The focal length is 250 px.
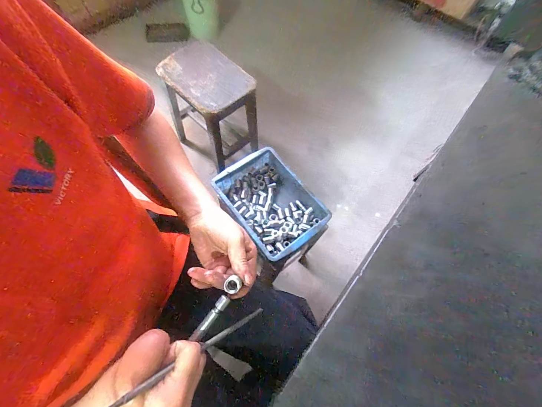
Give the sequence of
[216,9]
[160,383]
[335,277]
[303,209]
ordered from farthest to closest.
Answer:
[216,9]
[335,277]
[303,209]
[160,383]

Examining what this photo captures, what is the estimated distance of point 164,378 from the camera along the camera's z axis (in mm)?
214

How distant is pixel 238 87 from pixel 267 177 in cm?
33.7

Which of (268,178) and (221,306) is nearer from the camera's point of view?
(221,306)

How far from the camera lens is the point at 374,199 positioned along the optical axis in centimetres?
109.3

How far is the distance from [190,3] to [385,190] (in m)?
1.390

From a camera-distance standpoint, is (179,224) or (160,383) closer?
(160,383)

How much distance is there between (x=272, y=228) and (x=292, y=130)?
85.9 cm

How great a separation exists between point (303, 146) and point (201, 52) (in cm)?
61.8

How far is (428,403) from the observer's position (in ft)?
1.029

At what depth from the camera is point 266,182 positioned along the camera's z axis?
654 millimetres

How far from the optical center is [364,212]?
3.532 feet

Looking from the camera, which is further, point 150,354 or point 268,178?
point 268,178

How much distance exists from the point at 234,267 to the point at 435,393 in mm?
308

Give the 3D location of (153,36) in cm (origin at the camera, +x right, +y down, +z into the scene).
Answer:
(-63.1, -89.7, 132.5)

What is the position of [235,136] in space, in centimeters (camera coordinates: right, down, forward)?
(-14.9, -28.4, 103.9)

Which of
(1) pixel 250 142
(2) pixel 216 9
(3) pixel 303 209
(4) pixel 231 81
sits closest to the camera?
(3) pixel 303 209

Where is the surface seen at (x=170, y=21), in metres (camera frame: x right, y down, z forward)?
(-0.600, -1.082, 1.467)

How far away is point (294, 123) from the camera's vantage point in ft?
4.271

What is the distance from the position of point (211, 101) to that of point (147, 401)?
0.734 metres

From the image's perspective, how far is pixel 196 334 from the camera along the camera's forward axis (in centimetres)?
25.1

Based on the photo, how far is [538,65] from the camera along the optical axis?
1.872 feet

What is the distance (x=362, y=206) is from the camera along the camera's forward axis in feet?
3.568
